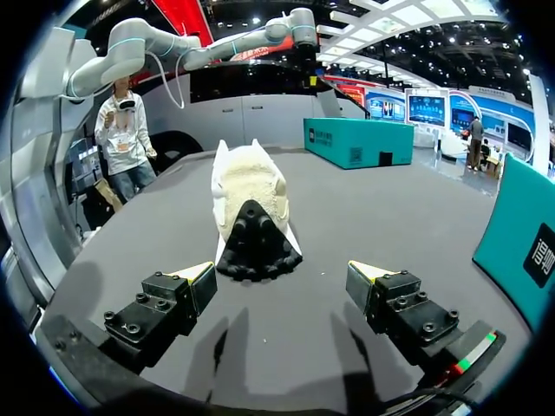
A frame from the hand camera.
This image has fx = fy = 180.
From the camera, how far is the surface at (224, 290) (cm)? Just the number. 16
I'd like to know which is nearer the camera: the surface at (400, 113) or the surface at (334, 281). surface at (334, 281)
Estimate the true distance between the surface at (395, 158) and the surface at (282, 94). Report lengths in cm. Just the number. 238
I'd like the distance from the camera to the surface at (282, 94). Report lengths in cm. Just the number. 240
Distance of the surface at (184, 154) from the lens (cm)? Just the number. 240
How far from the camera would you say the surface at (395, 158) is (cm)? Just the number. 50
Give me the range from the camera to the surface at (295, 138). Report lengths in cm. Just the number. 271
